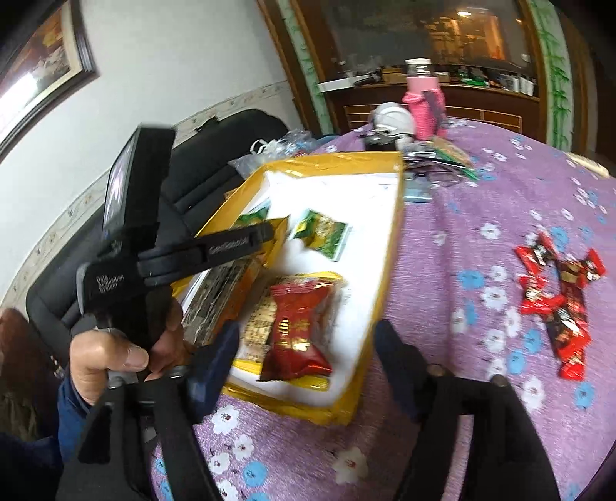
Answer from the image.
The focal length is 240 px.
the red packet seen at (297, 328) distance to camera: 14 cm
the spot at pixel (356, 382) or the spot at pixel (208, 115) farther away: The spot at pixel (208, 115)
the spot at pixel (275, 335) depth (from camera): 15 cm
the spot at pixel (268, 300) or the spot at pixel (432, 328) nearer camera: The spot at pixel (432, 328)
